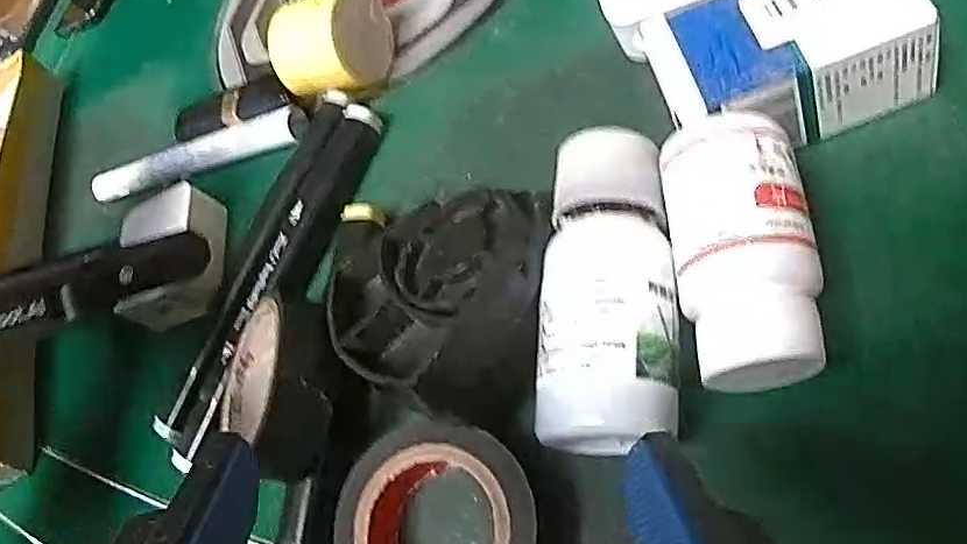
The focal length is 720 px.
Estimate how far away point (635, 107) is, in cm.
21.4
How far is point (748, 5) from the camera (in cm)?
16.7
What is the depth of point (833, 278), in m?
0.164
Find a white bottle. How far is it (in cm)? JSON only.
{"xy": [611, 299], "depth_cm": 16.0}
